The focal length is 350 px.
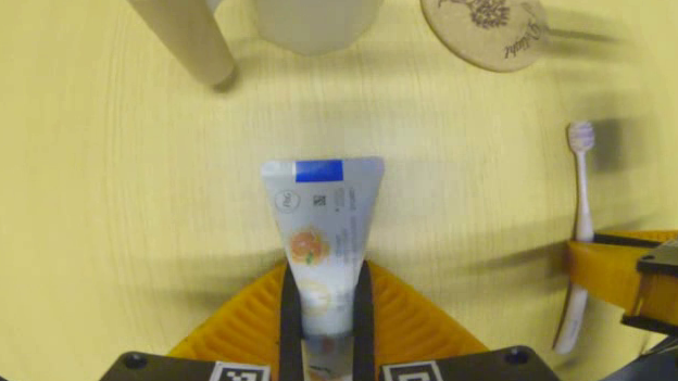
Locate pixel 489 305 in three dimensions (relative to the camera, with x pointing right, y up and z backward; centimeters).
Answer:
(10.1, -9.4, -20.8)

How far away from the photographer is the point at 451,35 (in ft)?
0.641

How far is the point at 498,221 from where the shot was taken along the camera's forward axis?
0.206 metres

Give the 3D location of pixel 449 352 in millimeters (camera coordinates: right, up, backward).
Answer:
(33, -57, -90)

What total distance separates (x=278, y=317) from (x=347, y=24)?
0.157 m

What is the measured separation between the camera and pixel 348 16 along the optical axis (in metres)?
0.149

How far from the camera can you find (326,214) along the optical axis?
137 mm

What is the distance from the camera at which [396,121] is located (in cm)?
19.7

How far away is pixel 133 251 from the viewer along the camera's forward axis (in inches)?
7.25

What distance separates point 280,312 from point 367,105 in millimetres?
138

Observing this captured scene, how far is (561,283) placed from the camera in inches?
8.45

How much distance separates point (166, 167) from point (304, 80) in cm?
10.2

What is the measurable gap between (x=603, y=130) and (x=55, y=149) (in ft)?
1.339

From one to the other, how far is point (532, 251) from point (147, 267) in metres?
0.249

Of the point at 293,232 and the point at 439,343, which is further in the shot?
the point at 293,232

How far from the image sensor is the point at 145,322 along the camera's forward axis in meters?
0.187

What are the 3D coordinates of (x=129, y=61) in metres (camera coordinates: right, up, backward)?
(-0.139, 0.089, -0.180)

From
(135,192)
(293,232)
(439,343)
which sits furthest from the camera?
(135,192)

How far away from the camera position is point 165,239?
0.610 ft

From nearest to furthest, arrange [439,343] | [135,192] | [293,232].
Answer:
[439,343], [293,232], [135,192]

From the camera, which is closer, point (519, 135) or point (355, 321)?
point (355, 321)

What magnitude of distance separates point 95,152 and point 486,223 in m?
0.254
